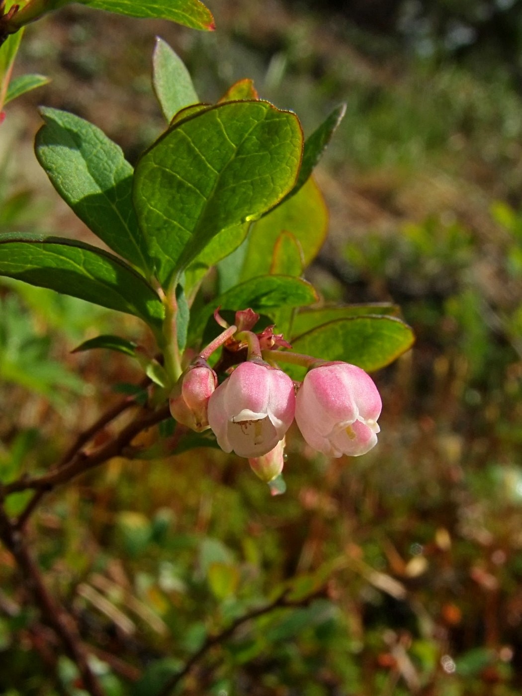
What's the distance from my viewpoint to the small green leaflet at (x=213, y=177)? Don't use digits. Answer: two inches
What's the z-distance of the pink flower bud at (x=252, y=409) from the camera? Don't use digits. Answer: two inches
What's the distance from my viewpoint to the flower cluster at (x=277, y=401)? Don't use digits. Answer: two inches
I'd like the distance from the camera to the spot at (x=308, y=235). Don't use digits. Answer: three inches
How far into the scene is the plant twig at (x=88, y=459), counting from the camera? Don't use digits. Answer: three inches
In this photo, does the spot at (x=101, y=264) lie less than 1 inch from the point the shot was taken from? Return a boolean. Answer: false
